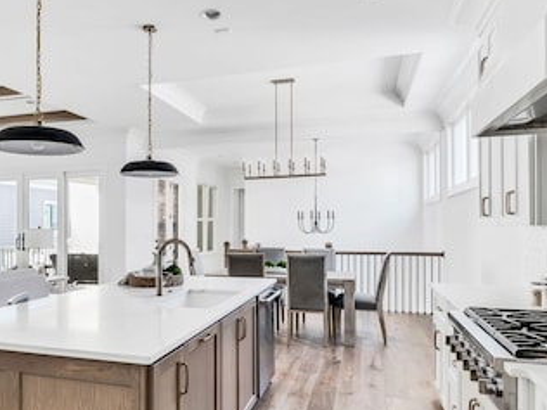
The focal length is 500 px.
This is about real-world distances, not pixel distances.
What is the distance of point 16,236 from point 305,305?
5070 mm

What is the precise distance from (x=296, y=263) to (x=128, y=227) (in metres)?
2.90

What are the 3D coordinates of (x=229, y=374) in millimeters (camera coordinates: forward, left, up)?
(2771, 263, -949)

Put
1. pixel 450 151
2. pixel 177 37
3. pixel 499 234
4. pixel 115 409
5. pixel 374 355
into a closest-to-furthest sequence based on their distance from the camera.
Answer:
1. pixel 115 409
2. pixel 177 37
3. pixel 499 234
4. pixel 374 355
5. pixel 450 151

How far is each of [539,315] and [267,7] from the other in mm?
2234

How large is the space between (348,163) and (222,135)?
332 centimetres

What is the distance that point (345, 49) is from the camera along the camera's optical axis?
390 cm

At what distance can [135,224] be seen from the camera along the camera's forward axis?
23.9ft

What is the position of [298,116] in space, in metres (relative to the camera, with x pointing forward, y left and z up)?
(6.56, -0.28, 1.14)

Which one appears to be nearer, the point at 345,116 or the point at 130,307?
the point at 130,307

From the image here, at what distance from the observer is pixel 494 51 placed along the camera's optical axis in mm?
2505

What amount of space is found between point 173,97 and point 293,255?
2.25 meters

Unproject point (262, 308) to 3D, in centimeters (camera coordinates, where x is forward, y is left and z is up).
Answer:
(359, 10, -74)

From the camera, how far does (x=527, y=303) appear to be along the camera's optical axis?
9.74 feet

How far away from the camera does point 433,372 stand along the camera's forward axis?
4.60 m

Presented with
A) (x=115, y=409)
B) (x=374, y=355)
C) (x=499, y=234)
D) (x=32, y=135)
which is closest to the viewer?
(x=115, y=409)

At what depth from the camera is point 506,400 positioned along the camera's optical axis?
174 cm

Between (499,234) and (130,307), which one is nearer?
(130,307)

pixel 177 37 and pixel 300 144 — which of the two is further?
pixel 300 144

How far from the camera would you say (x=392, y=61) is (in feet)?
16.4

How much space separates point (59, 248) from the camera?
7.40m

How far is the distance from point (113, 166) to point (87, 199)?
0.71 meters

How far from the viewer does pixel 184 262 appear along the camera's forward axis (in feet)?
24.3
